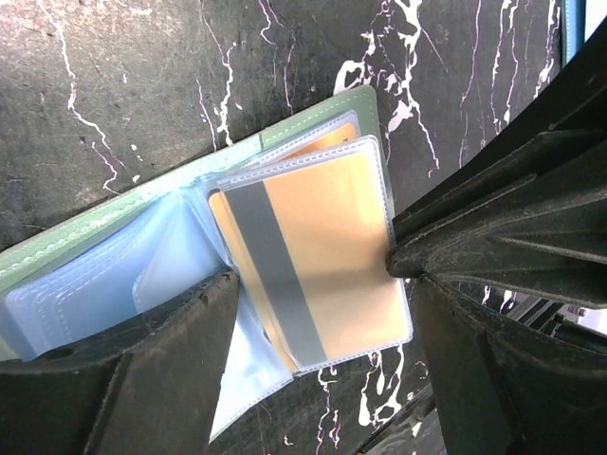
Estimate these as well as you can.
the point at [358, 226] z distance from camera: 14.1 centimeters.
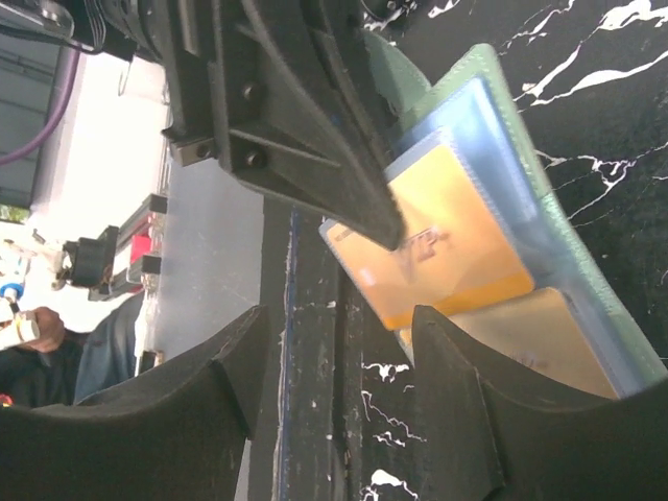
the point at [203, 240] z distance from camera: 61.1 centimeters.
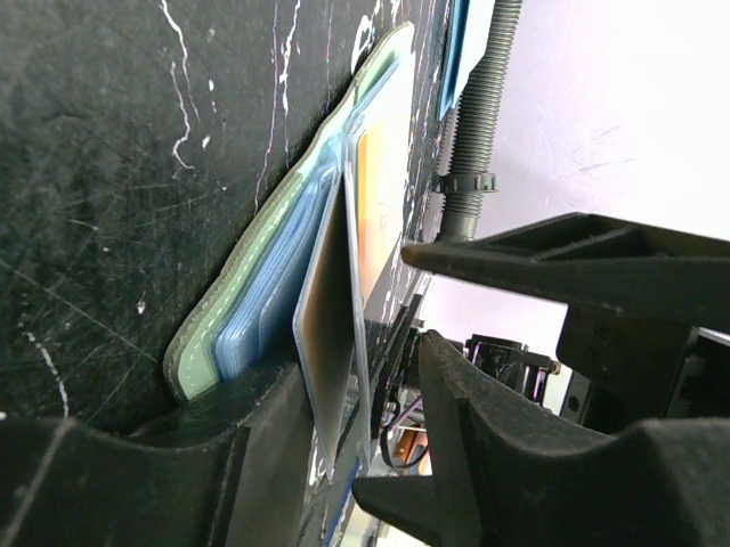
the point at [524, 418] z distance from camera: 7.8 centimeters.
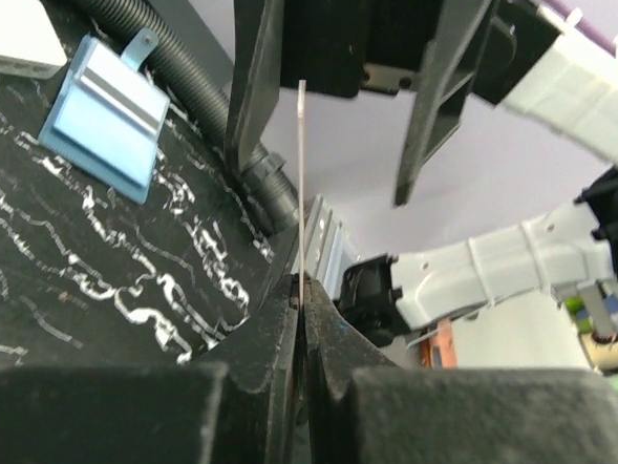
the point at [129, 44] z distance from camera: 48.3 centimeters.
